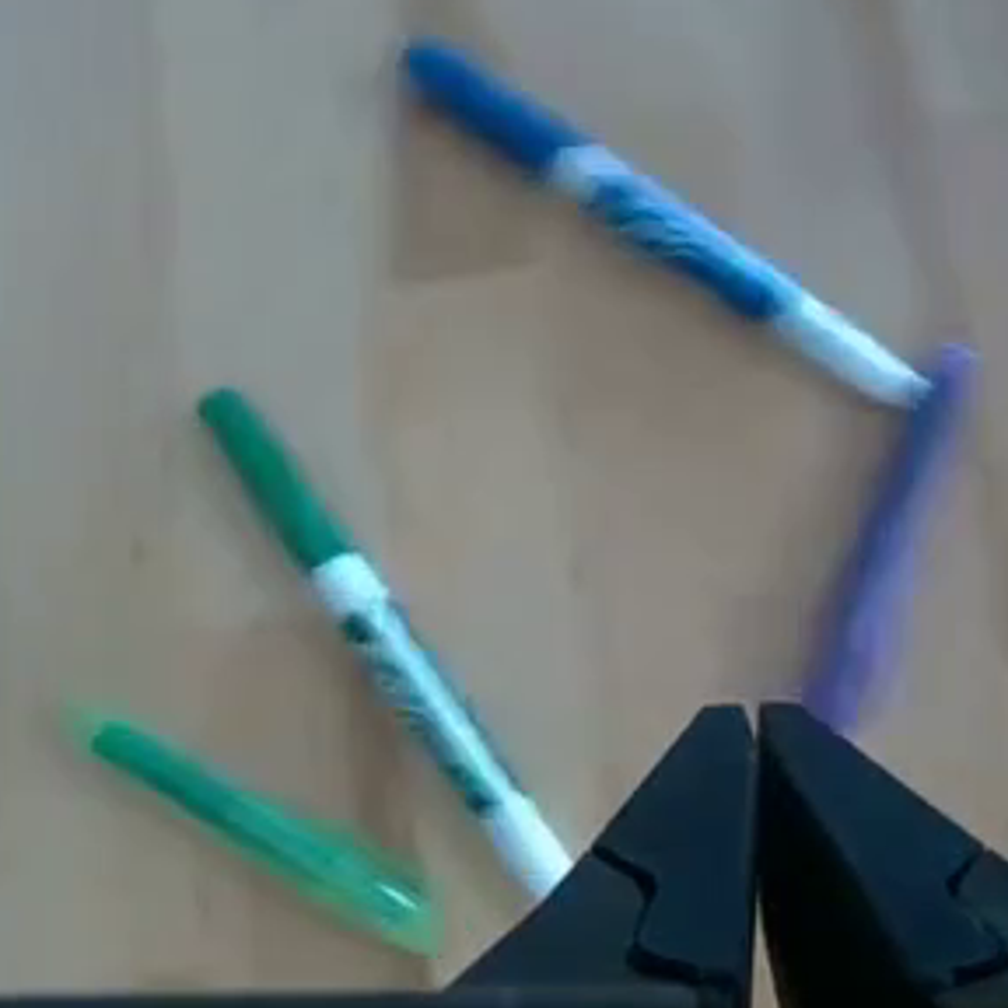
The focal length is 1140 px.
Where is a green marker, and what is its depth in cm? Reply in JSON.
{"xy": [309, 852], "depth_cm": 22.7}
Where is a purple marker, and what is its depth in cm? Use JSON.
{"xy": [869, 582], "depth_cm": 23.3}
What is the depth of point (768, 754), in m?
0.093
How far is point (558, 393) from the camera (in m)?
0.247
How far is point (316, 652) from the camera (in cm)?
23.7
